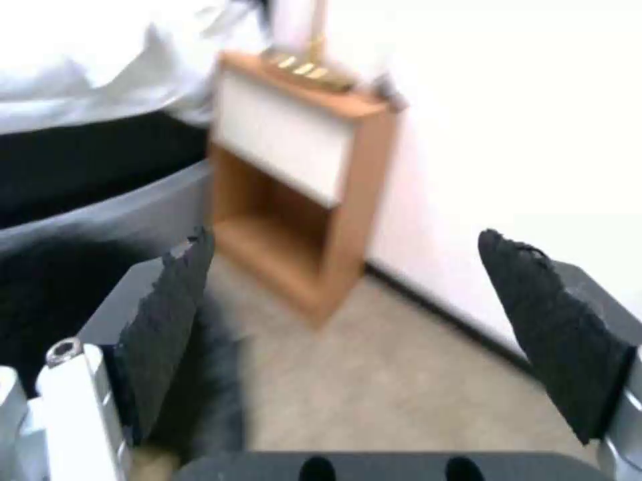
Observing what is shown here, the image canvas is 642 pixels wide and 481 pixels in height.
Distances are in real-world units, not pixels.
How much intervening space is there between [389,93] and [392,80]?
27mm

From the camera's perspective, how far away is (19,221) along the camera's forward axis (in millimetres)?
583

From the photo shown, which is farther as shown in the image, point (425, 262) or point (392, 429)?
point (425, 262)

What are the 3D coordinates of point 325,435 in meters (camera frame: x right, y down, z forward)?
(0.007, 0.297, 0.664)

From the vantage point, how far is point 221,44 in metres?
0.889

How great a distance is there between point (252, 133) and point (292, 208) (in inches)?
15.05

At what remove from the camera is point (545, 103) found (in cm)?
77.6

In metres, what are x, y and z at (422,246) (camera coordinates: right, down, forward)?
(0.307, 0.011, 1.002)

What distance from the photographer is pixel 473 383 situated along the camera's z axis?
0.885 meters

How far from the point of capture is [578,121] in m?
0.756

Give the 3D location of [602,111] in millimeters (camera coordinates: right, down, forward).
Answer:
(630, -219, 732)

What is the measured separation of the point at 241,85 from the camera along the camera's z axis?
751mm

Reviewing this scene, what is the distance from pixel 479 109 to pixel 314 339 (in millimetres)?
617

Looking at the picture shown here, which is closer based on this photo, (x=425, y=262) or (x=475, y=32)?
(x=475, y=32)

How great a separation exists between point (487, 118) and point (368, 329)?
0.527 meters

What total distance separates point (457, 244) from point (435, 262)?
0.078 metres

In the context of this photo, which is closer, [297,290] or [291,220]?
[297,290]

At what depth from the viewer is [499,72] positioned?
80.0cm

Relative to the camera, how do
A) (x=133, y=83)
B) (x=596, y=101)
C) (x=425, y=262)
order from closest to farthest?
(x=133, y=83) → (x=596, y=101) → (x=425, y=262)

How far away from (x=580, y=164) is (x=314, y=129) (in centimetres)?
63.7

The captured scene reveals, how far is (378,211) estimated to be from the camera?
3.416ft

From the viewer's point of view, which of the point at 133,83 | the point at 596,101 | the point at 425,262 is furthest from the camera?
the point at 425,262

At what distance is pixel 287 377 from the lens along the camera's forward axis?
74.2cm
